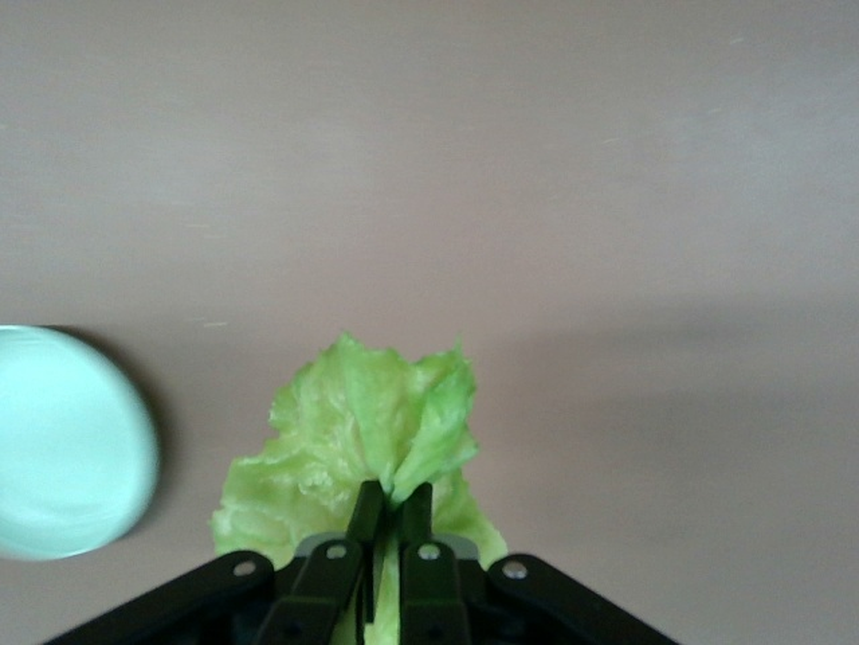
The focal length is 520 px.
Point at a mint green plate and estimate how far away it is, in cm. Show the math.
Position in the image: (65, 444)
Opposite edges: (80, 340), (80, 554)
Size in the image = 554 − 340 = 214 px
Physical size ≈ 18.3 cm
Depth = focal length × physical size ÷ size in the image = 520 × 18.3 ÷ 214 = 44.5 cm
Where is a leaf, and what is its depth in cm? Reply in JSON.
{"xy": [359, 449], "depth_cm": 16.7}
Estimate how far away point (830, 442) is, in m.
0.402
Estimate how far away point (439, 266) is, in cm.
39.3
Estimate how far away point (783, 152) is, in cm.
36.4
